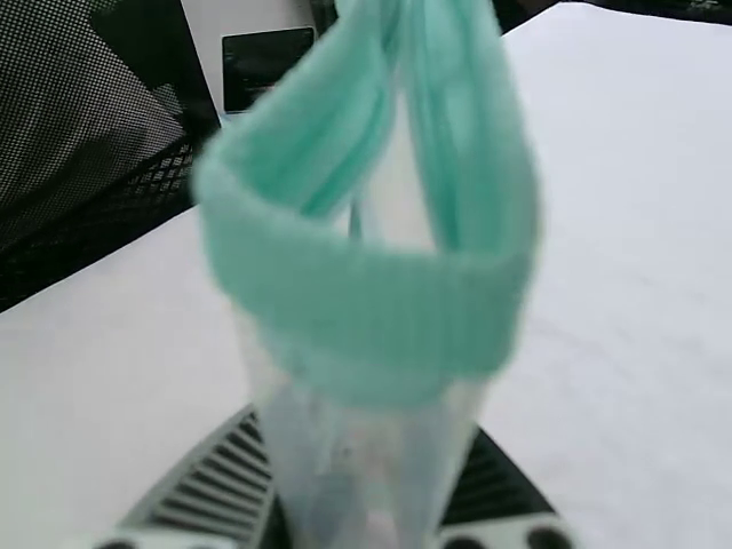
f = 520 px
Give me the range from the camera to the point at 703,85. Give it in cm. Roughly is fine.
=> 41
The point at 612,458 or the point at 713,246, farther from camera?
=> point at 713,246
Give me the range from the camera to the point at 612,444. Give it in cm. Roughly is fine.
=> 23
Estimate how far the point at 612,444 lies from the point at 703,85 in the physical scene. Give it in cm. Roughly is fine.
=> 33
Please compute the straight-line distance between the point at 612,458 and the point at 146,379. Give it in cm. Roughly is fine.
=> 24
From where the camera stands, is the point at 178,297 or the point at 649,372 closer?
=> point at 649,372
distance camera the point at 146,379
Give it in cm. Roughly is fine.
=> 29
